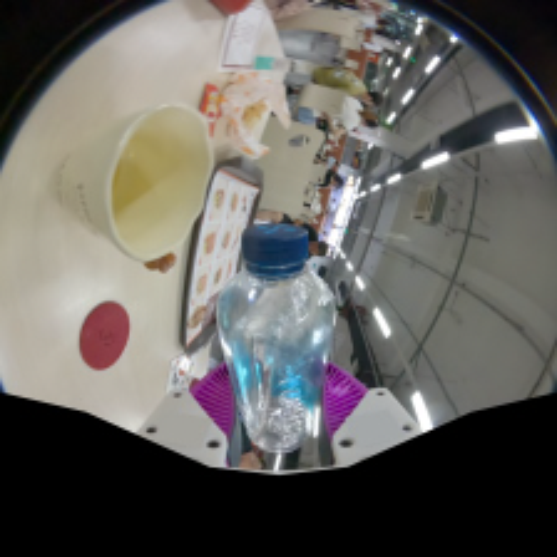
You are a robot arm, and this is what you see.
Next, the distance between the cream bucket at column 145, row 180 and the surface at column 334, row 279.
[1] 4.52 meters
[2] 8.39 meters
2
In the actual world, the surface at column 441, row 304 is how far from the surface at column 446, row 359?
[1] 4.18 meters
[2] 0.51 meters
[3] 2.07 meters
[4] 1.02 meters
4
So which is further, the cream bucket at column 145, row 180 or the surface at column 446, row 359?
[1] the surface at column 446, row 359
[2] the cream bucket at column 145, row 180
1
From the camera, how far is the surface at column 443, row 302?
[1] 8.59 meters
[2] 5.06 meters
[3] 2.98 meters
3
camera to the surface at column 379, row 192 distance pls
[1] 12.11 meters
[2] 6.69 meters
2
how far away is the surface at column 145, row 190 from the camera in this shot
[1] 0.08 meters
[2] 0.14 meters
2
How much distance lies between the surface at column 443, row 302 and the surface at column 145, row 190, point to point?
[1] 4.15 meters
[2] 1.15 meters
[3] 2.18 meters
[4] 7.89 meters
1
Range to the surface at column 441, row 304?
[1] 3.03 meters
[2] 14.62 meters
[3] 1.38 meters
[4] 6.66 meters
1
